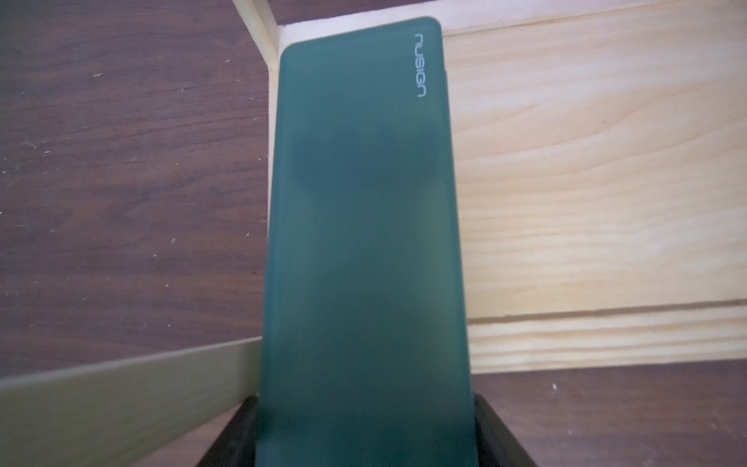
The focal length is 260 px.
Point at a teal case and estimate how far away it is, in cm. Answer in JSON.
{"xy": [351, 151], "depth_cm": 10.0}
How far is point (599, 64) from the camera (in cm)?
14.3
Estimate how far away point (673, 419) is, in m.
0.12
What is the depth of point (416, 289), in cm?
8.5
